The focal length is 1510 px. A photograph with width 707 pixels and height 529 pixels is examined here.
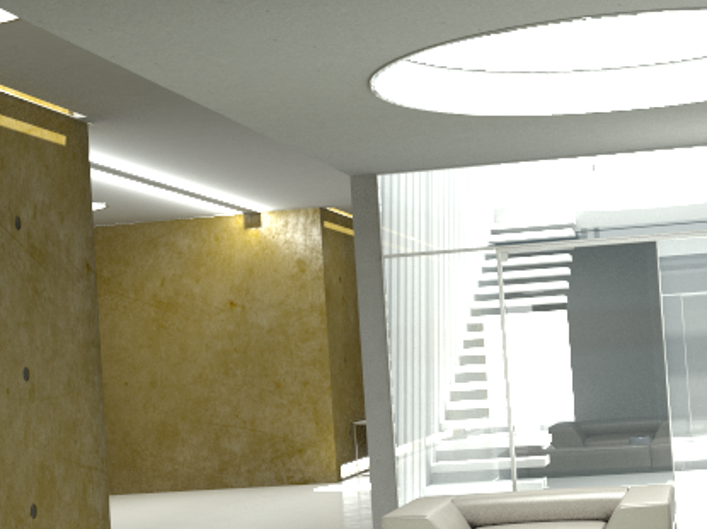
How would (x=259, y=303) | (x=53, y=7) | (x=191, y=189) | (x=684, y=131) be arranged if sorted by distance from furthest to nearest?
(x=259, y=303)
(x=191, y=189)
(x=684, y=131)
(x=53, y=7)

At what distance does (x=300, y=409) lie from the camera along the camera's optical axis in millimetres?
18063

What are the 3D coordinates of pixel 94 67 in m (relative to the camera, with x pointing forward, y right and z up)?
(9.45, -1.59, 1.21)

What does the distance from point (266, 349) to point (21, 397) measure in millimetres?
8310

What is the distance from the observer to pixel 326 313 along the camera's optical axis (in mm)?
18050

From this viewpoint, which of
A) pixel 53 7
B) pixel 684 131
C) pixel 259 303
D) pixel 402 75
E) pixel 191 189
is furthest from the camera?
pixel 259 303

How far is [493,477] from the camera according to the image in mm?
10360

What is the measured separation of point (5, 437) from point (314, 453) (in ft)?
28.0

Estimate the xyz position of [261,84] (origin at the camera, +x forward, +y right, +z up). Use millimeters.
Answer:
(7136, -427, 845)

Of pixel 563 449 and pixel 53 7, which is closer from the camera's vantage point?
pixel 53 7

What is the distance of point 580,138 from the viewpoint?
31.2ft

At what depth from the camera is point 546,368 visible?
33.7 ft

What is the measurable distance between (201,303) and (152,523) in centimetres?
438

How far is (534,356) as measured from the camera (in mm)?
10297

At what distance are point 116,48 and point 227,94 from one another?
3.91 feet

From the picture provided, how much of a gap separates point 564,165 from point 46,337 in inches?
147

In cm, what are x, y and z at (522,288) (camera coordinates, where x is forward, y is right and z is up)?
(1034, 116, -16)

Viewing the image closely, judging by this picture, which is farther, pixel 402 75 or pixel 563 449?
pixel 563 449

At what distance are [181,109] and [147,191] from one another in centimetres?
470

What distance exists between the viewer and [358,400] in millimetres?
19343

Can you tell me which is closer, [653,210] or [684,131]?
[684,131]

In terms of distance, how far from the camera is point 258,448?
18.2 m

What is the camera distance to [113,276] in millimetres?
18694
